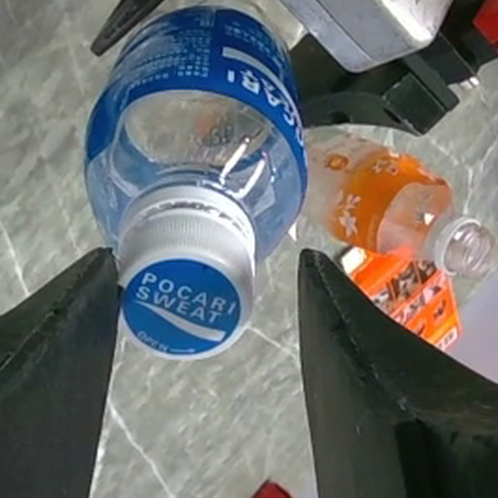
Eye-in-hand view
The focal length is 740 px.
If pixel rows were numbered from the bottom of the photo upward, which of the blue label at (182, 309) or the bottle at (193, 146) would sit on a lower-numbered row?

the blue label

If a waterline drawn on the image rose steadily from its bottom edge, which of the blue label at (182, 309) or the bottle at (193, 146) would it reach first?

the blue label

